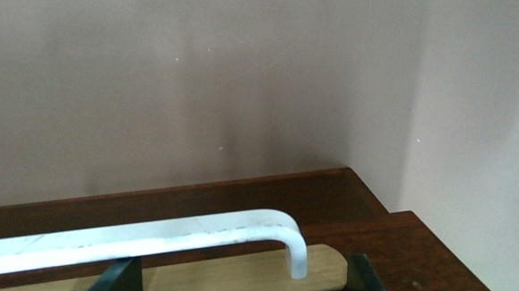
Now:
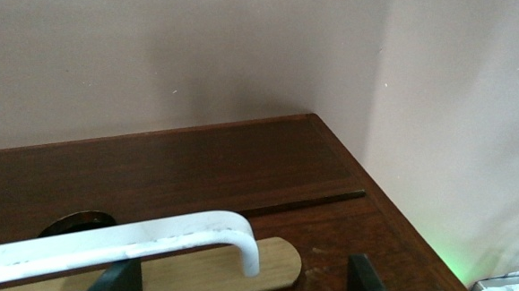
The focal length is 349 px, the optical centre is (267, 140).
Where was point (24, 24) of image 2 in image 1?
[97, 93]
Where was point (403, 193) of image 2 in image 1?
hidden
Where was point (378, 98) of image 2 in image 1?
[411, 153]
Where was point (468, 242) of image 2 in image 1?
out of view
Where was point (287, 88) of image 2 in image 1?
[323, 145]
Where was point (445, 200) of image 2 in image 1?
[483, 253]
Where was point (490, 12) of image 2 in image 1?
out of view
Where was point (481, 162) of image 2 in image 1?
out of view
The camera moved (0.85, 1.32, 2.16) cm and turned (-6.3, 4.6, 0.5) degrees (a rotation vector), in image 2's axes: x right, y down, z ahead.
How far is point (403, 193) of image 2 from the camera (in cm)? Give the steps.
In image 1: hidden, so can't triangulate
Depth by eye: about 39.7 cm
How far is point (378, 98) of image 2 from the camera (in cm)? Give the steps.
In image 1: (411, 153)
Lens distortion: small
Corrected for the turn = (411, 153) rotated by (6.3, -4.6, -0.5) degrees = (379, 114)
Shift in y = 114 - 98 = 16 px
Pixels from centre = 114 - 140 = -26 px
Depth = (focal length * move down - pixels from centre * move ahead) / shift = (349 * 1.32 - (-26) * 2.16) / 16 = (460.68 - (-56.16)) / 16 = 516.84 / 16 = 32.3 cm
